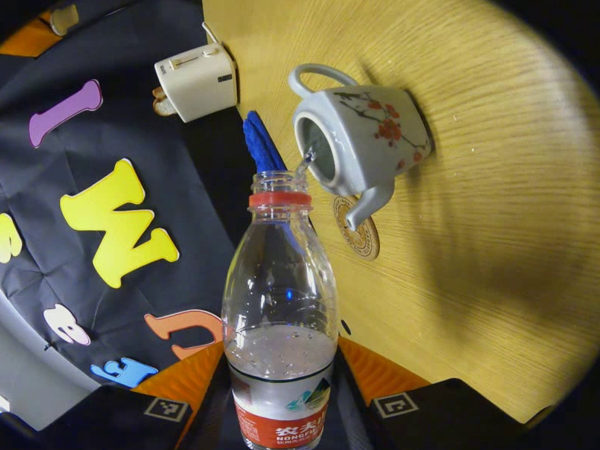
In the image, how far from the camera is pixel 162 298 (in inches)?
23.67

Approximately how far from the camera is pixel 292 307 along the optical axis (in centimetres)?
9.1

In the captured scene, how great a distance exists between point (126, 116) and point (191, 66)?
11.02 inches

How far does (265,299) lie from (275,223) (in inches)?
1.40

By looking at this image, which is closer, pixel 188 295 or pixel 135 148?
pixel 135 148

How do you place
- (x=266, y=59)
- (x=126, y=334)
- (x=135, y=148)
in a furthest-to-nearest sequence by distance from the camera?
(x=126, y=334) → (x=135, y=148) → (x=266, y=59)

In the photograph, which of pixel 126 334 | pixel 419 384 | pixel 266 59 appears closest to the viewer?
pixel 419 384

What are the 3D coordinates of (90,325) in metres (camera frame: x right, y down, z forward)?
(-0.759, 0.405, 0.551)

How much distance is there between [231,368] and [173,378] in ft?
0.093

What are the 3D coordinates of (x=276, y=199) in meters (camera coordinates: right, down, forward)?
(-0.010, -0.012, 0.098)

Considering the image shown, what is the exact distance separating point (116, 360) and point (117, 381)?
0.189 meters

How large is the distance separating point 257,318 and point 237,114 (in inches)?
25.16

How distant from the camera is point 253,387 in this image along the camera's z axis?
0.082 m

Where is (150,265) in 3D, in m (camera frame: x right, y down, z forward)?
(-0.422, 0.125, 0.579)

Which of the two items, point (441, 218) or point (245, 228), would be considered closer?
point (441, 218)

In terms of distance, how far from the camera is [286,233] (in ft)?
0.325

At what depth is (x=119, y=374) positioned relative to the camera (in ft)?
1.961

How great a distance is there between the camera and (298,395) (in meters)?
0.081

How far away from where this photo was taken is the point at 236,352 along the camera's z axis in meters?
0.088

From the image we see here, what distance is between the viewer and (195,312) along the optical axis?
2.063 feet

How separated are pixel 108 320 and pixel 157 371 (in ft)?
0.977

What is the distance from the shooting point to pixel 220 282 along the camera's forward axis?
0.623 meters

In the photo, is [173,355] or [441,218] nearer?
[441,218]
